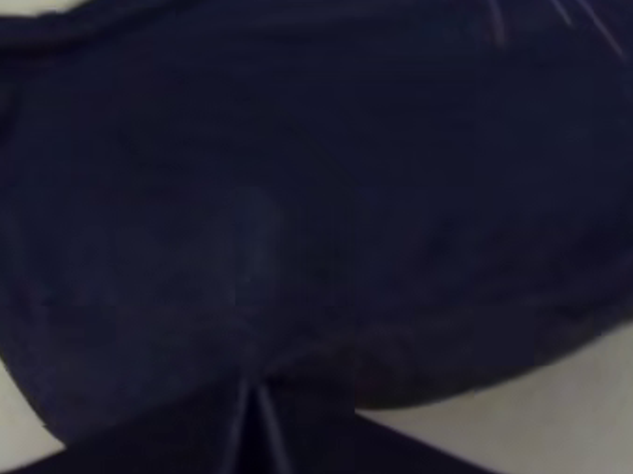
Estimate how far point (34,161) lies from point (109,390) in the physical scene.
roughly 15.6 centimeters
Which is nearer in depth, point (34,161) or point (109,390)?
point (109,390)
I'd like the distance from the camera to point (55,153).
roughly 38.0 centimeters
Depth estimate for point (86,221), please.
roughly 36.2 centimeters
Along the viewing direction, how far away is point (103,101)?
roughly 39.7 centimeters
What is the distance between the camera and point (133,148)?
roughly 38.3 centimeters
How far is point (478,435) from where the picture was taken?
roughly 34.4 centimeters
